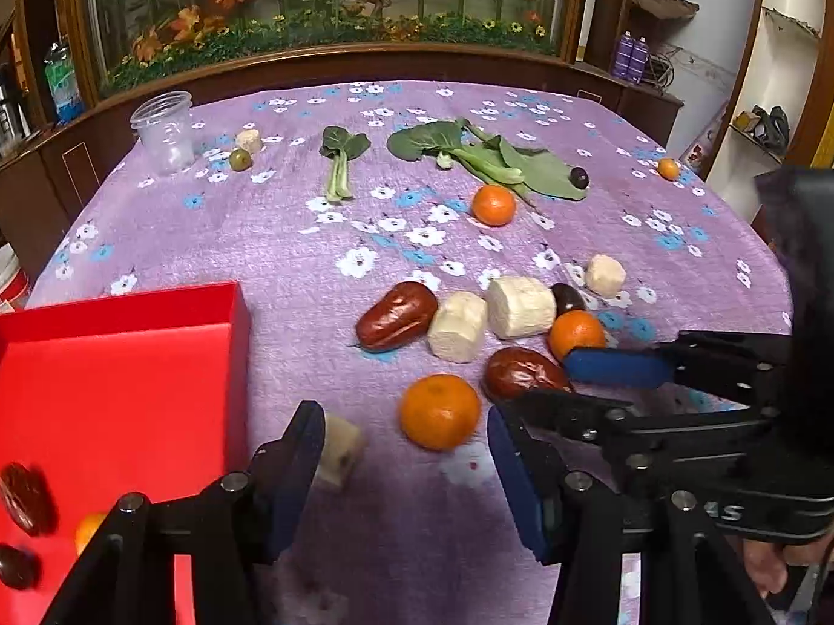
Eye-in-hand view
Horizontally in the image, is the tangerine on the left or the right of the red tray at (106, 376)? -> right
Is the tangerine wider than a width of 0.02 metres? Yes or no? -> yes
